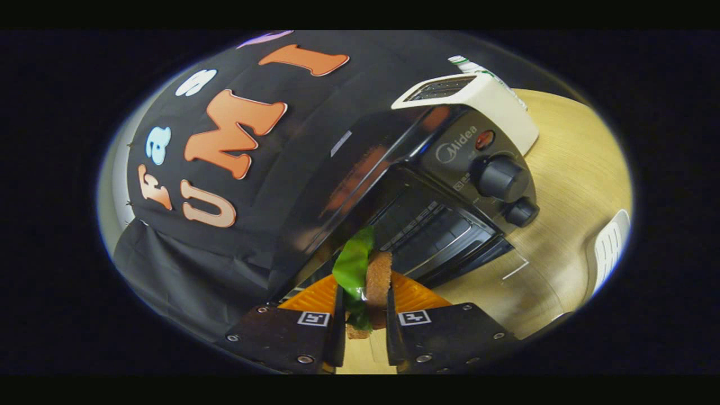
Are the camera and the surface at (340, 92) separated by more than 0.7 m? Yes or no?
No
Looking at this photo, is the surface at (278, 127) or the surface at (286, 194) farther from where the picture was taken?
The surface at (286, 194)
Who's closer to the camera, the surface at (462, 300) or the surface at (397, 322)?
The surface at (397, 322)
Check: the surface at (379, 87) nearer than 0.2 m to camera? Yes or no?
No
